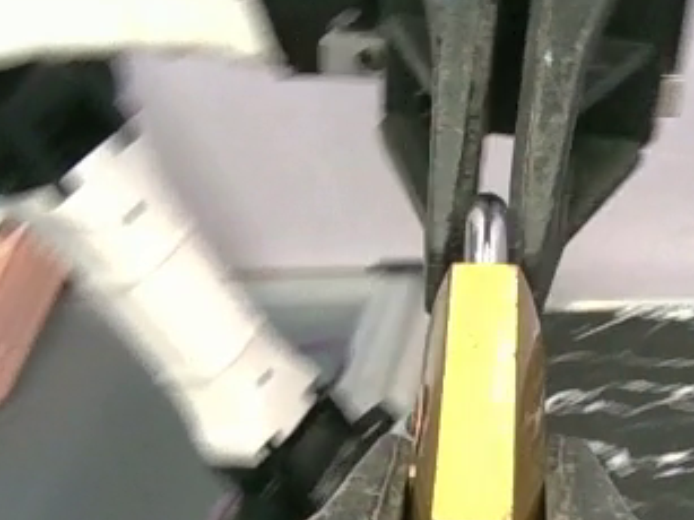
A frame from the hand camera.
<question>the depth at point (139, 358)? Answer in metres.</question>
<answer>0.936 metres</answer>
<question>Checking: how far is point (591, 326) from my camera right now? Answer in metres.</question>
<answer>0.795 metres</answer>
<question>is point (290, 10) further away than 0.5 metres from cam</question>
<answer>no</answer>
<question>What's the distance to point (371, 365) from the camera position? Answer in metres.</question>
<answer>0.839 metres</answer>
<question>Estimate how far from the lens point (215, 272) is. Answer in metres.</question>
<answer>0.570 metres</answer>
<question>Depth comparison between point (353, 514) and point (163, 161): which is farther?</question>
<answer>point (163, 161)</answer>
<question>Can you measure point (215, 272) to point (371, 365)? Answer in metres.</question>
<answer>0.296 metres</answer>
